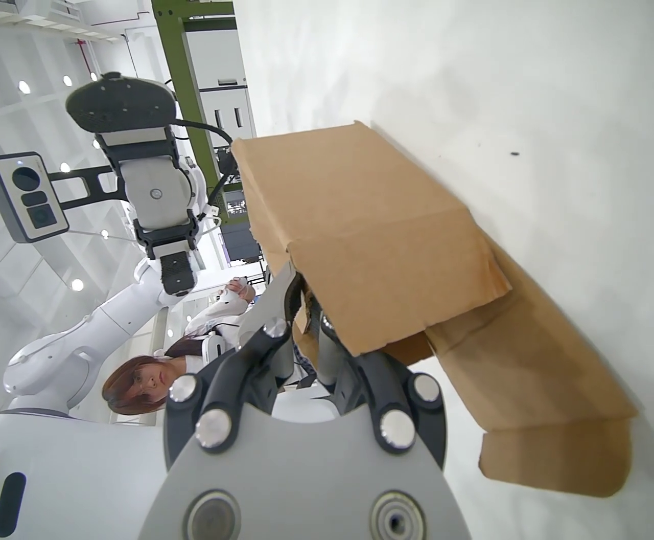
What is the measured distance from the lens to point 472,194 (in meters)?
0.087

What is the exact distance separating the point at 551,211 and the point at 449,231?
0.094ft

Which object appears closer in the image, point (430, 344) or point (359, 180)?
point (359, 180)

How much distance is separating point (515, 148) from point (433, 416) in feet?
0.263

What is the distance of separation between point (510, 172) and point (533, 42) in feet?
0.111

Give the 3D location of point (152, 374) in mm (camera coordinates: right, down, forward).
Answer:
(-566, 386, 821)

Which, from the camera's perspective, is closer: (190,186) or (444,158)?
(444,158)

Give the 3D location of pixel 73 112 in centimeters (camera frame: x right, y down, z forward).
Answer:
(-13.6, -8.4, 12.5)

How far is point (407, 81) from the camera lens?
0.334 feet

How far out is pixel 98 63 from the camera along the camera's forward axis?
5.045 metres

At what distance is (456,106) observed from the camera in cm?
8.3

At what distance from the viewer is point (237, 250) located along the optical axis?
5.219m

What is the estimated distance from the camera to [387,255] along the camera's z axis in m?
0.081

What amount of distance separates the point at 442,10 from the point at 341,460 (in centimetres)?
13.7

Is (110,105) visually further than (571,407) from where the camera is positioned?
Yes

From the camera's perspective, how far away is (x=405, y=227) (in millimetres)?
85

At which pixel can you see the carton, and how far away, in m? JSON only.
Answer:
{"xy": [379, 225], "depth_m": 0.085}

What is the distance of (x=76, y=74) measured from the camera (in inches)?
187.33
